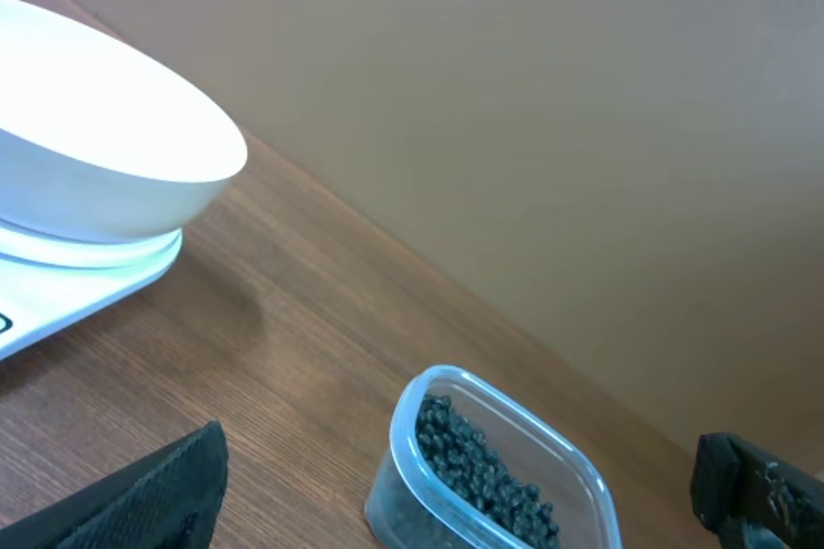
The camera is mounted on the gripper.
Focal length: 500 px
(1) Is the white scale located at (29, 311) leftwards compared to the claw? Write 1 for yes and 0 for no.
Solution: 1
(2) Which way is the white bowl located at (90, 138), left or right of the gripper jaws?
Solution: left
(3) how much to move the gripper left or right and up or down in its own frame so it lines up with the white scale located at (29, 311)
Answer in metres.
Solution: left by 0.214, down by 0.045
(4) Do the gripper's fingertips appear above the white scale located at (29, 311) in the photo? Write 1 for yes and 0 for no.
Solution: 0
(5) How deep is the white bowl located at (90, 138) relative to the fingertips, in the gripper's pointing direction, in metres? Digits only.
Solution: 0.266
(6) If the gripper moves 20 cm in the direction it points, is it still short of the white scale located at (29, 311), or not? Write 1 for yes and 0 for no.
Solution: 0
